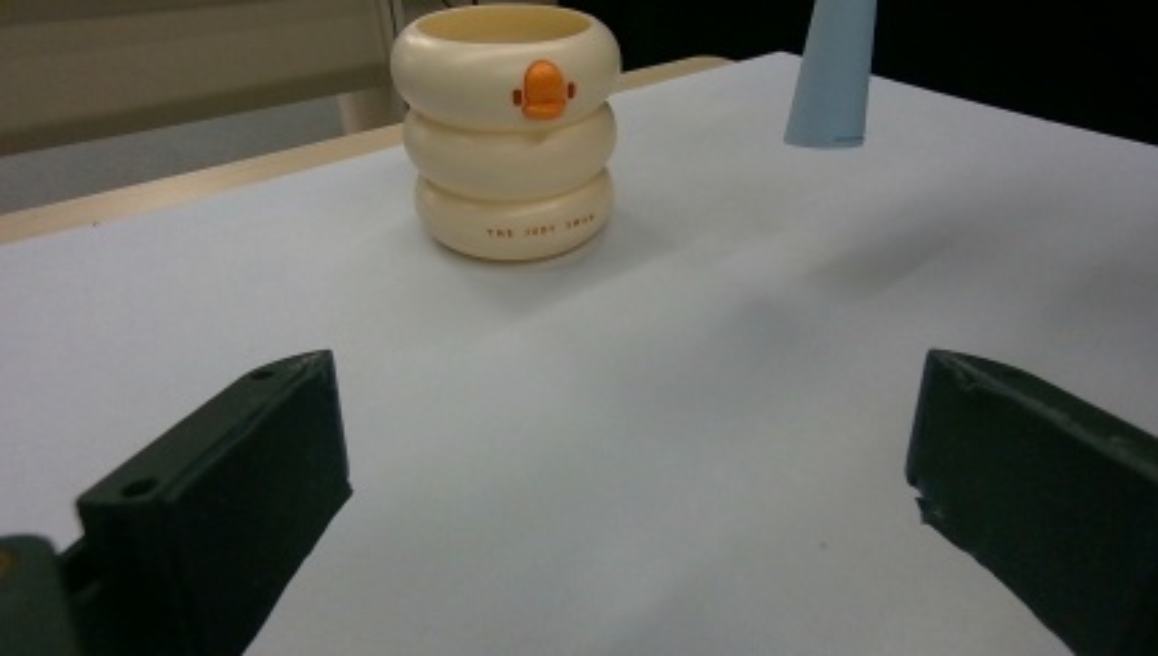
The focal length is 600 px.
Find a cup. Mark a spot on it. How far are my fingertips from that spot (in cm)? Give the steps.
Where the fingertips would meet: pixel (629, 367), depth ≈ 11.4 cm
Cup: pixel (503, 69), depth ≈ 23.2 cm
Forward = object depth − fingertip depth = 23.2 − 11.4 = 11.8 cm
Right of the fingertips ≈ -3.9 cm
Down from the fingertips ≈ -10.9 cm
Distance = √(forward² + right² + down²) = √(11.8² + (-3.9)² + (-10.9)²) = 16.5 cm
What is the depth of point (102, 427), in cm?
20.9
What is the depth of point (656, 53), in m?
1.101
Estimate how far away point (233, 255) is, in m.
0.298
